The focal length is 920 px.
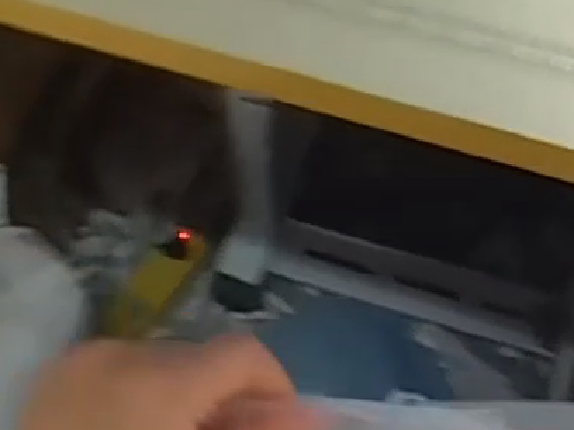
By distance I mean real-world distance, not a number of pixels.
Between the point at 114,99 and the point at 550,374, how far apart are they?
0.616 m

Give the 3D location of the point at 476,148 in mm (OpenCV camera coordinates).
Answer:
(101, -36, 493)

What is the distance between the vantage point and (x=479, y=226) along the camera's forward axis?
1.260m

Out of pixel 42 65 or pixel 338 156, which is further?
pixel 338 156

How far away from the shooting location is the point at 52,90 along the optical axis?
35.80 inches

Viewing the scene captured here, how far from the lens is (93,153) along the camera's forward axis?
3.791 feet

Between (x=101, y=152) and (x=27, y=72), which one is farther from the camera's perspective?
(x=101, y=152)

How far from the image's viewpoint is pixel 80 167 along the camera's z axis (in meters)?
1.167

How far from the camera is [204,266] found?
46.92 inches

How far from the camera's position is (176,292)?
1195 millimetres

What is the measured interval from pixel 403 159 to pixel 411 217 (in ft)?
0.268

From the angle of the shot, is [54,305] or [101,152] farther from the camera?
[101,152]

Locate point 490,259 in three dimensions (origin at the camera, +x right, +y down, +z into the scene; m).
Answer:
(0.273, 0.058, 1.259)

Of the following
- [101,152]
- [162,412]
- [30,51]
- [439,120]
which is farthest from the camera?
[101,152]

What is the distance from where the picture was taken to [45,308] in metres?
0.841

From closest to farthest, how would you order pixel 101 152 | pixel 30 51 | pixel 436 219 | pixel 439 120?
pixel 439 120
pixel 30 51
pixel 101 152
pixel 436 219

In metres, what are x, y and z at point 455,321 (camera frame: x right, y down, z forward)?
(0.208, 0.130, 1.162)

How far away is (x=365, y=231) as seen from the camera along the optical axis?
1312mm

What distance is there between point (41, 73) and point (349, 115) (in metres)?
0.446

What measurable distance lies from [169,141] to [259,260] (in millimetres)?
190

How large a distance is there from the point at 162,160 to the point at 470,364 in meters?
0.458

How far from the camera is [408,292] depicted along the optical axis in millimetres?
1175

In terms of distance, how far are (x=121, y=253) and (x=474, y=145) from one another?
30.29 inches
